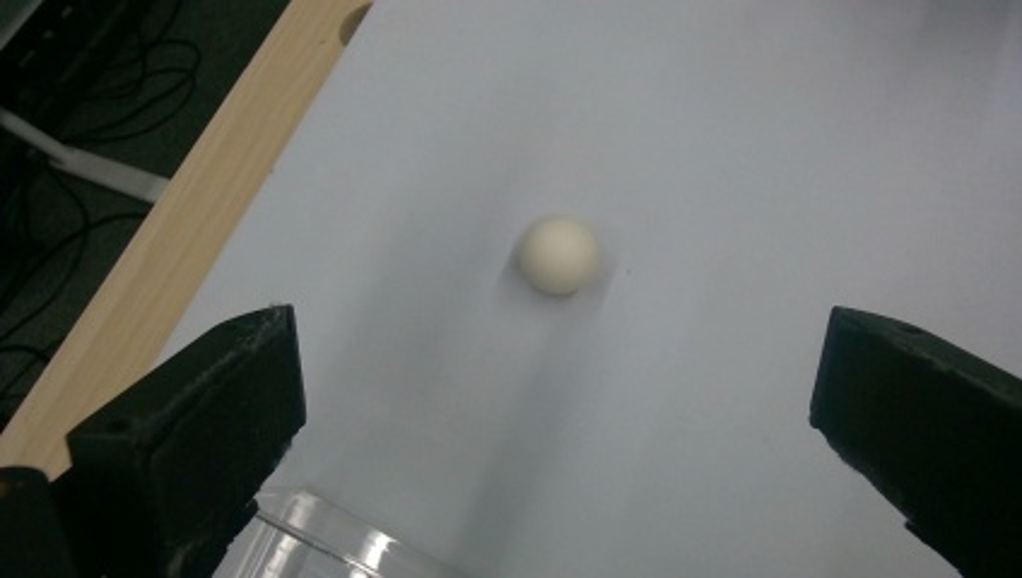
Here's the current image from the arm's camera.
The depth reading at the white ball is 26 centimeters.
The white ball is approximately 4 centimeters in width.
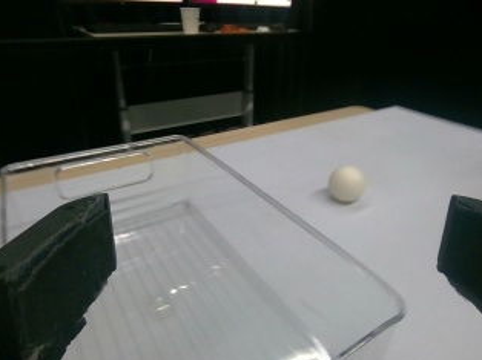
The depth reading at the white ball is 36 centimeters.
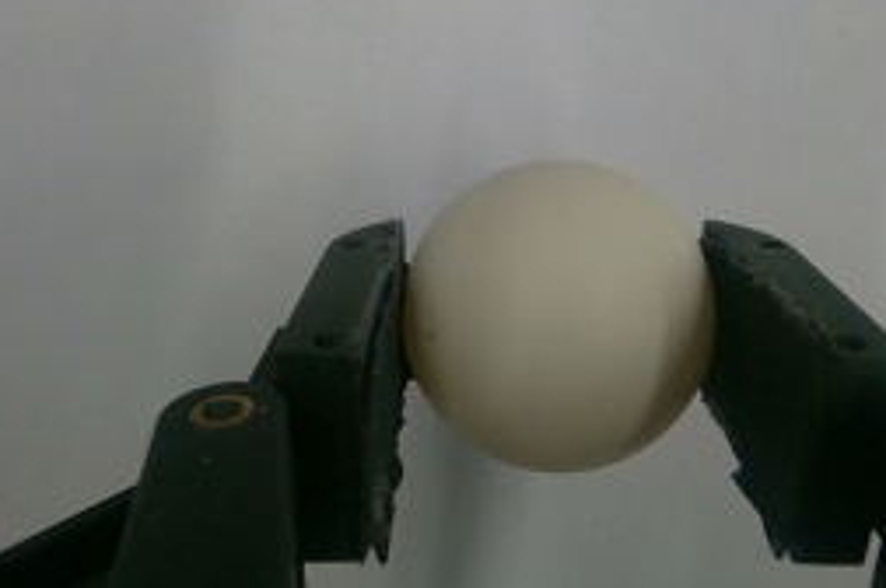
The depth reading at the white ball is 7 centimeters.
